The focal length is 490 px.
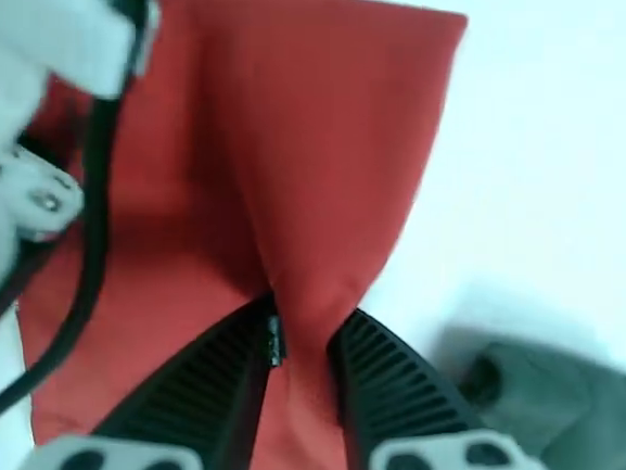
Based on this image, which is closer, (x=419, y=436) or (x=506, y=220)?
(x=419, y=436)

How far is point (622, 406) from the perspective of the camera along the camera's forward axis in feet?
0.60

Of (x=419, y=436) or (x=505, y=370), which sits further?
(x=505, y=370)

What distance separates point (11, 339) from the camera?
188mm

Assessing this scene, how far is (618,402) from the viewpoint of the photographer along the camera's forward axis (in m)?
0.18

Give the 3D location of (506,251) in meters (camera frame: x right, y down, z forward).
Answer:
(0.074, 0.006, 0.187)

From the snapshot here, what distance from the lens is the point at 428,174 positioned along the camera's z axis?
0.18 meters

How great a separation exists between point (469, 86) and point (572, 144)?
45 millimetres

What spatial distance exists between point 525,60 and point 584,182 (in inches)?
2.01

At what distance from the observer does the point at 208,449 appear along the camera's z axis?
81 mm

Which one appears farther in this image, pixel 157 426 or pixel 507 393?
pixel 507 393

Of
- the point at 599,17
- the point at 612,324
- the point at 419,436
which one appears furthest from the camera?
the point at 612,324

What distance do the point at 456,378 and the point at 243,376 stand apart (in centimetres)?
12.9

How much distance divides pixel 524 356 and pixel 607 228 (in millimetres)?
59

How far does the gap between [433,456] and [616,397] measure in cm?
14.7

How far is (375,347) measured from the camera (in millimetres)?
110

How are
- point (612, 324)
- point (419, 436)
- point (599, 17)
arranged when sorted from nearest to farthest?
point (419, 436) < point (599, 17) < point (612, 324)

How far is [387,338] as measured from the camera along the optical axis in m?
0.11

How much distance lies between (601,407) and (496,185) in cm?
9.2

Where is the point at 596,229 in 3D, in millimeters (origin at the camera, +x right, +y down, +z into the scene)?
(109, -2, 185)

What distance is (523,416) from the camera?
0.17 meters

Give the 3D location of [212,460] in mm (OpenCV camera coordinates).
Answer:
(-16, 36, 79)

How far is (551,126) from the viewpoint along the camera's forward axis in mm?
173
